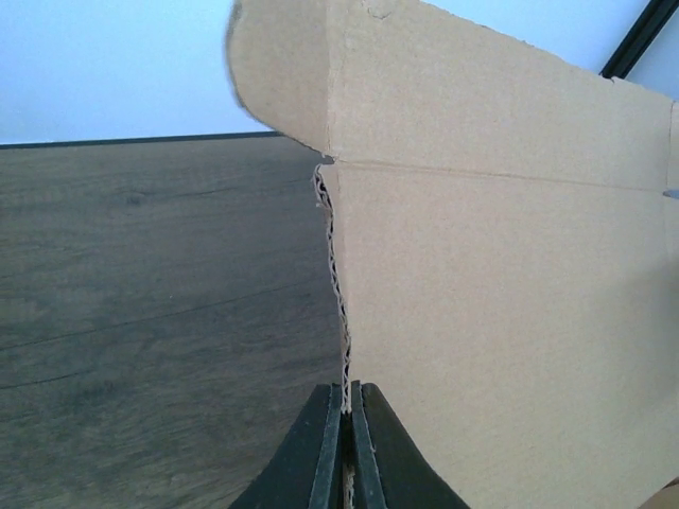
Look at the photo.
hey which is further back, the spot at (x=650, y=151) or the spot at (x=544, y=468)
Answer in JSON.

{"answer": "spot at (x=650, y=151)"}

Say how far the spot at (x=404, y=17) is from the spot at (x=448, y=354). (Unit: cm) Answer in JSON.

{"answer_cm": 12.5}

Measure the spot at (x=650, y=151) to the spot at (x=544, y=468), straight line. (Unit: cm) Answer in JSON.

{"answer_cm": 19.5}

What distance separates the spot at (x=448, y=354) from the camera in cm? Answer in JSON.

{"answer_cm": 15.7}

